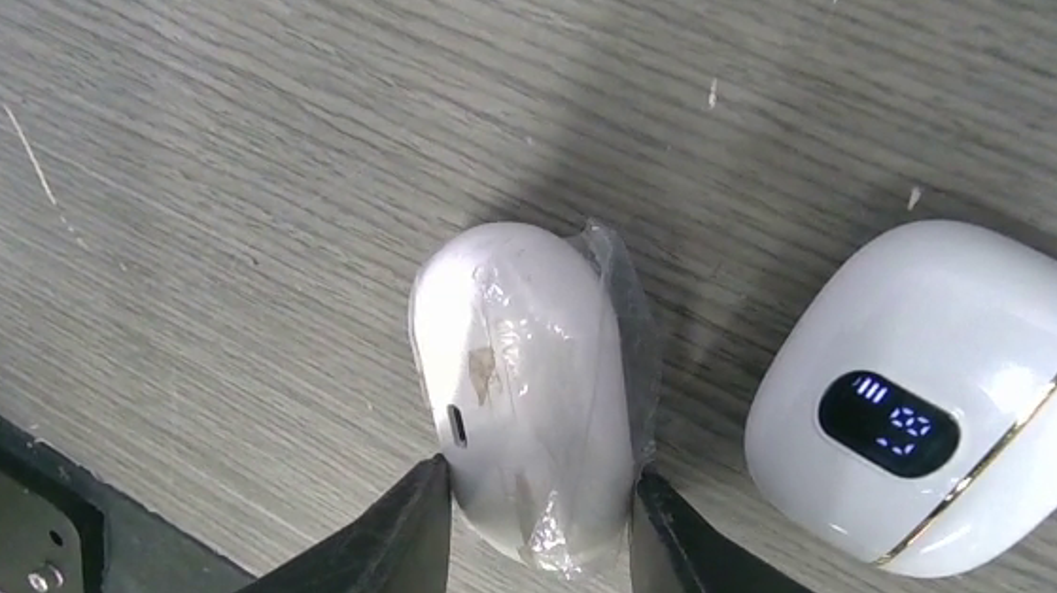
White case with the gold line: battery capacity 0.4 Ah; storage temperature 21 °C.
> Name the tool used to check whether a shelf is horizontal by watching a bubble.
A spirit level is used to check whether a shelf is horizontal.
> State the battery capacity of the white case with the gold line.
The battery capacity is 0.4 Ah.
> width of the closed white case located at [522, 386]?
4.1 centimetres
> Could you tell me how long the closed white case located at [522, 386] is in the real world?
6.5 centimetres
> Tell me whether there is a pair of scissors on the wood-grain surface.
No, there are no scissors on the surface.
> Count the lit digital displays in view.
There is one lit digital display.
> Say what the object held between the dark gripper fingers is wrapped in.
It is wrapped in clear plastic film.
